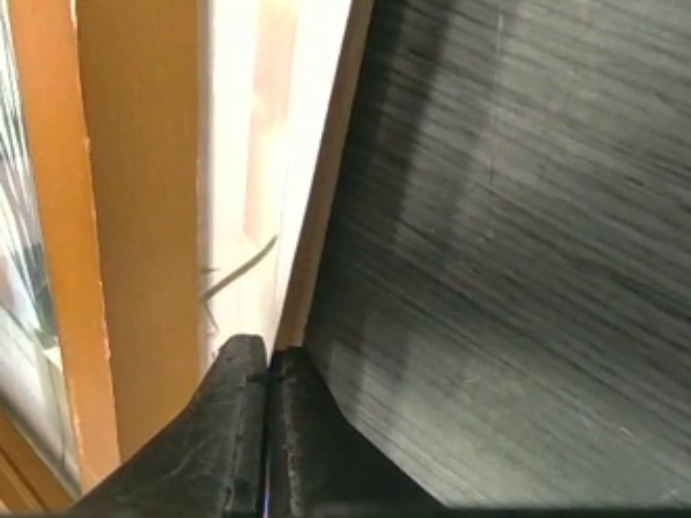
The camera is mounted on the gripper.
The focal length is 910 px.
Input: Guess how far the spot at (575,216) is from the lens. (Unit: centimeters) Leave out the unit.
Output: 10.8
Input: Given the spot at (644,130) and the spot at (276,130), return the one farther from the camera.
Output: spot at (276,130)
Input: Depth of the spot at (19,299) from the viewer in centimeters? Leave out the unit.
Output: 25.0
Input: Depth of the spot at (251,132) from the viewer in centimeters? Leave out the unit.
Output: 13.7
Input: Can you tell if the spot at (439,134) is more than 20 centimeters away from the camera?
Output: no
